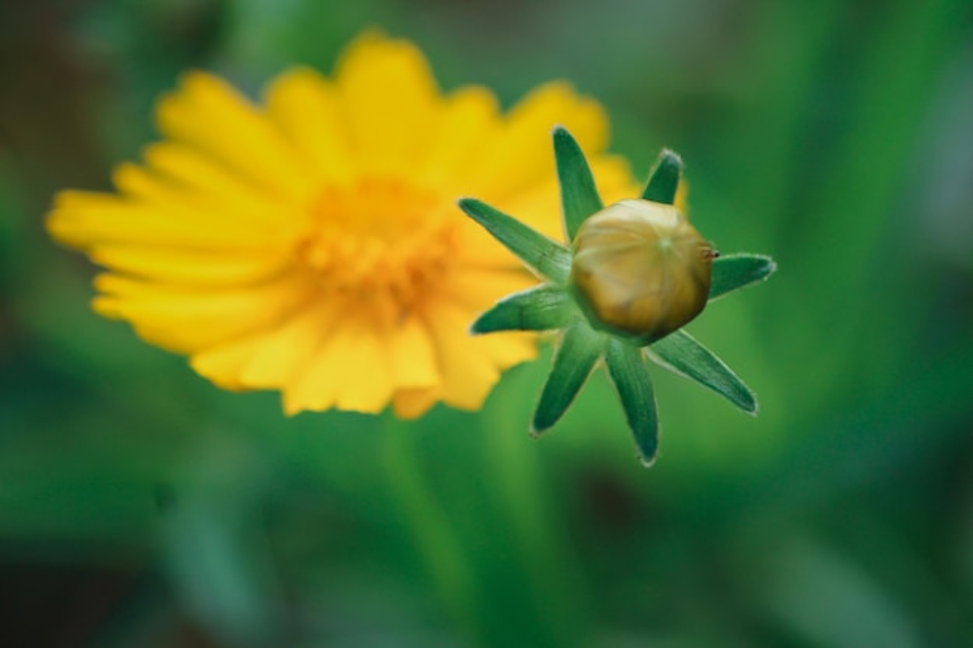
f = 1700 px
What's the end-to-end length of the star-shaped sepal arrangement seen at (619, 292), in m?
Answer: 0.026 m.
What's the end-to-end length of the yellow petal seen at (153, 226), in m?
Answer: 0.022 m.
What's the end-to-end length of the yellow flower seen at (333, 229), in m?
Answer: 0.052 m.
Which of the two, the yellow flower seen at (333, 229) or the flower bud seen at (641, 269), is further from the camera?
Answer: The yellow flower.
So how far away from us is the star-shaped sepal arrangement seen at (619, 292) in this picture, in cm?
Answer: 12.4 cm.
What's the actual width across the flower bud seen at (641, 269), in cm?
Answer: 1.0 cm.
